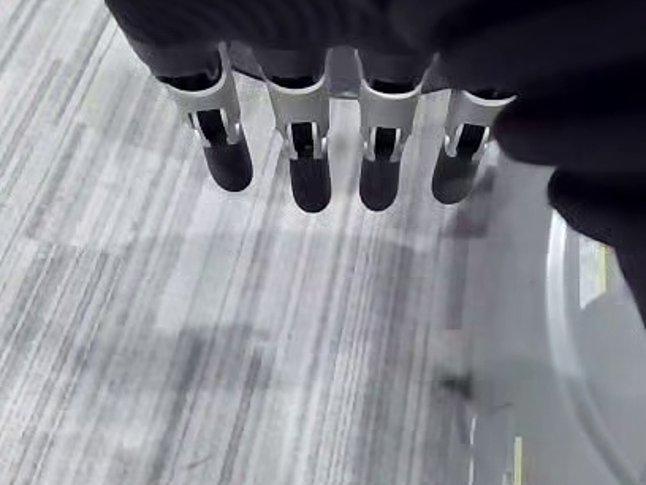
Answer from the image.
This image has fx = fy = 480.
The depth of the spot at (178, 2) is 0.08 metres.
Of the spot at (56, 124) and the spot at (478, 411), the one in front from the camera's view is the spot at (478, 411).
From the viewpoint of this photo, the spot at (434, 444) is 0.50 metres away.
